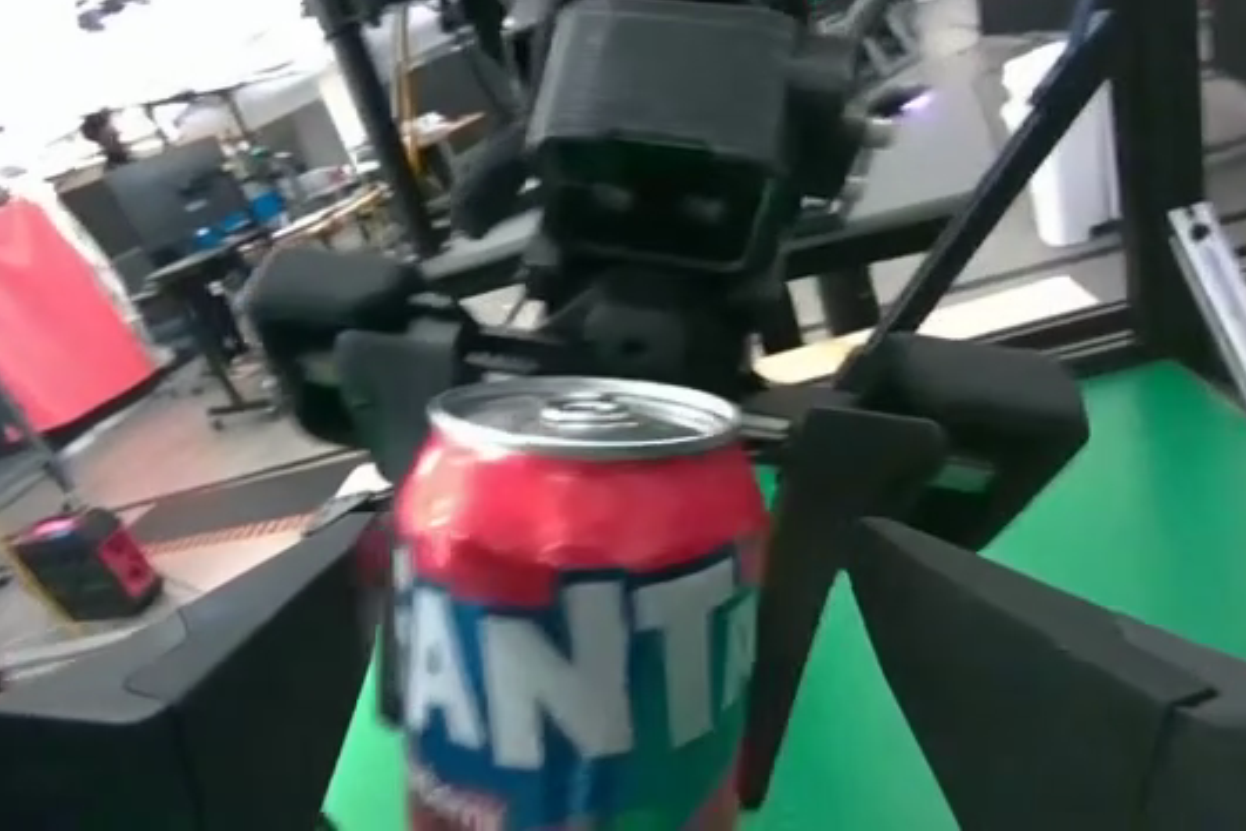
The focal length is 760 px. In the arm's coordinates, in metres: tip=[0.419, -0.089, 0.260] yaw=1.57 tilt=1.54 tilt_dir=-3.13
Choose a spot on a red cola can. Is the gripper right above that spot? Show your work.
Red cola can: pixel (583, 522)
Going straight down, the gripper lands at: (621, 547)
Error right in the image ≈ -0.004 m
Error up in the image ≈ -0.002 m
Image right, in the arm's axes = (cos(yaw), sin(yaw)) = (cos(1.57), sin(1.57)) = (0.001, 1.000)
Image up, in the arm's axes = (-sin(yaw), cos(yaw)) = (-1.000, 0.001)
Move = error right × image right + error up × image up = -0.004 × (0.001, 1.000) + (-0.002) × (-1.000, 0.001) = (0.002, -0.004) m
Target = tip + move = (0.419, -0.089) + (0.002, -0.004) = (0.421, -0.093) m
Distance to move = √(0.002² + (-0.004)²) = 0.004 m
Lined up (within 0.02 m)? 0.004 < 0.02, so yes
